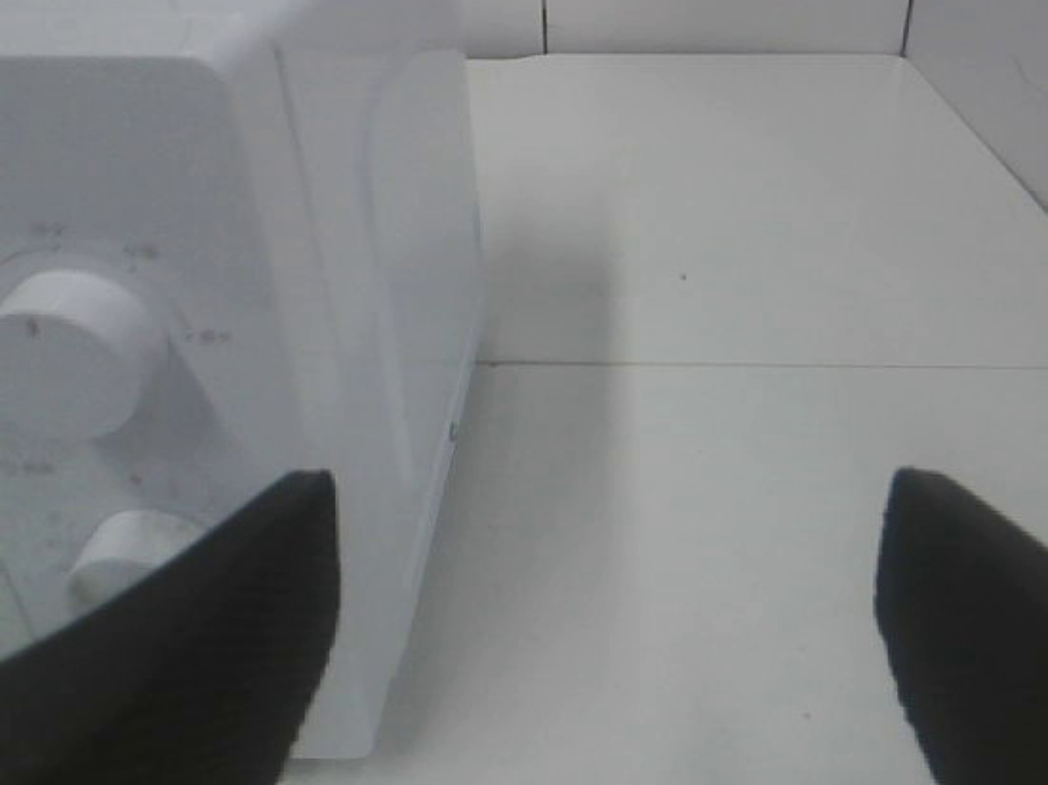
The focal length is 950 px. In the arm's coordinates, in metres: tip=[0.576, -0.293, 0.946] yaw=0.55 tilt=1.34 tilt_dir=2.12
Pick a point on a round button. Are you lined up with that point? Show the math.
Round button: pixel (82, 345)
Where the gripper would land, going straight down: below the image
Error right in the image: about -0.113 m
Error up in the image: about 0.086 m
Image right, in the arm's axes = (cos(yaw), sin(yaw)) = (cos(0.55), sin(0.55)) = (0.853, 0.523)
Image up, in the arm's axes = (-sin(yaw), cos(yaw)) = (-0.523, 0.853)
Move = error right * image right + error up * image up = -0.113 * (0.853, 0.523) + 0.086 * (-0.523, 0.853) = (-0.141, 0.014) m
New position = tip + move = (0.576, -0.293) + (-0.141, 0.014) = (0.435, -0.279) m
Length of the move = sqrt((-0.141)^2 + 0.014^2) = 0.142 m
Lined up (within 0.02 m)? 0.142 >= 0.02, so no
